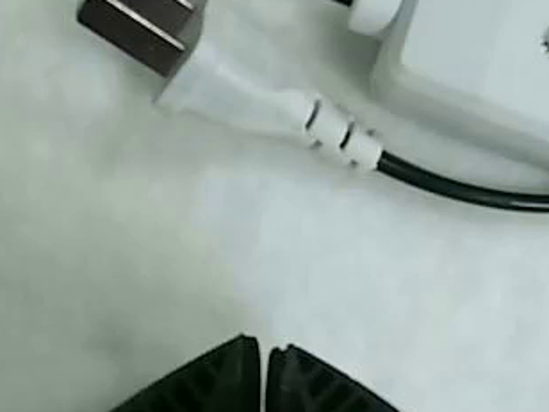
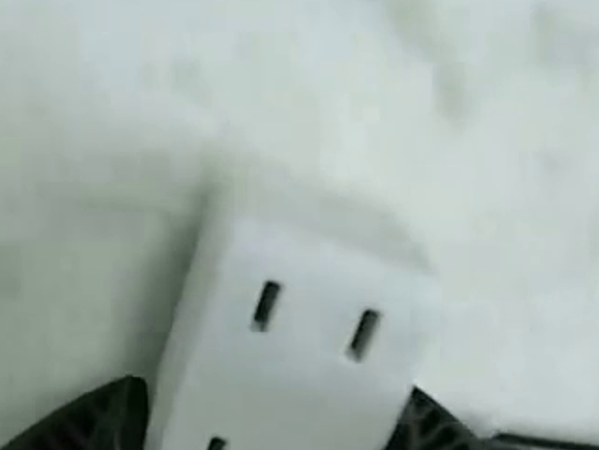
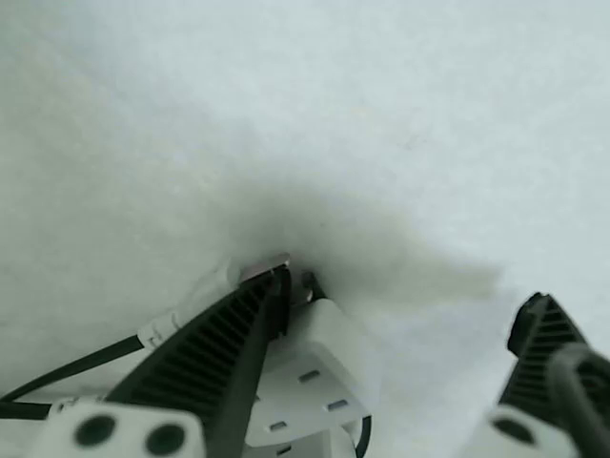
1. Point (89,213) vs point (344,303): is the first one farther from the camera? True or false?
false
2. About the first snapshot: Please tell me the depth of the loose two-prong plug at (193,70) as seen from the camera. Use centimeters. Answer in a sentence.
By my estimate, the loose two-prong plug at (193,70) is 13.8 centimetres from the camera.
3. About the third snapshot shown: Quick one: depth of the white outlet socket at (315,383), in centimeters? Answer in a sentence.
The white outlet socket at (315,383) sits 13.0 centimetres from the camera.
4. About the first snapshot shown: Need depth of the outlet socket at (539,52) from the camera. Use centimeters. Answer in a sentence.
From the lens, the outlet socket at (539,52) is about 13.4 centimetres away.
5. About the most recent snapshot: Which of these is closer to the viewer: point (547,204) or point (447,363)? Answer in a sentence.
Between point (547,204) and point (447,363), the one closer to the camera is point (547,204).
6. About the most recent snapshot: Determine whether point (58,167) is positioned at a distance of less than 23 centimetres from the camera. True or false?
true
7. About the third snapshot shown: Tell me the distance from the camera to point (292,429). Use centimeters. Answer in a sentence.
Point (292,429) lies at roughly 14.5 centimetres from the camera.
